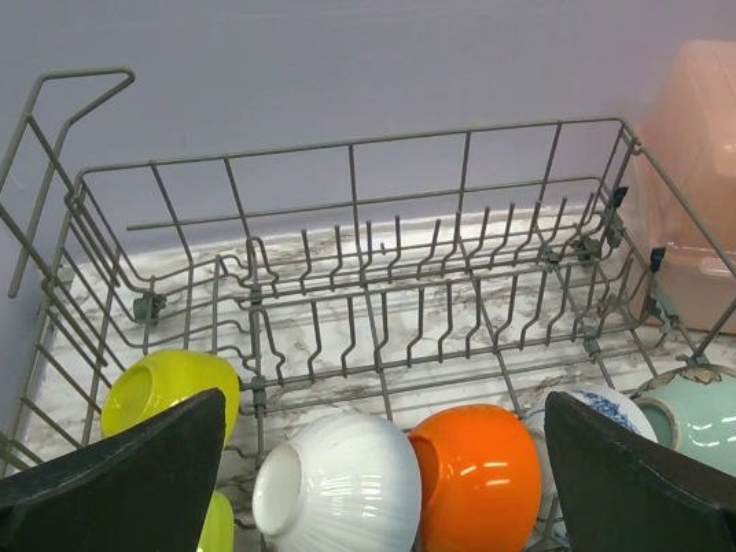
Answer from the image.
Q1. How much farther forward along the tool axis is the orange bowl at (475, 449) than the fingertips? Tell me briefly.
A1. The orange bowl at (475, 449) is 8.1 cm ahead.

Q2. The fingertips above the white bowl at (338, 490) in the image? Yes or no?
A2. Yes.

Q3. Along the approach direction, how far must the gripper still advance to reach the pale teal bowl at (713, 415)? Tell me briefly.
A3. 10.2 cm.

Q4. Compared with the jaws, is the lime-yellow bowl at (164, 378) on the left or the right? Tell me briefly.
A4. I'd say left.

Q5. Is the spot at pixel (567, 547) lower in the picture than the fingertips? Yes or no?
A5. Yes.

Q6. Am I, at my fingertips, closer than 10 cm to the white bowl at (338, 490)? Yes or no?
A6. no

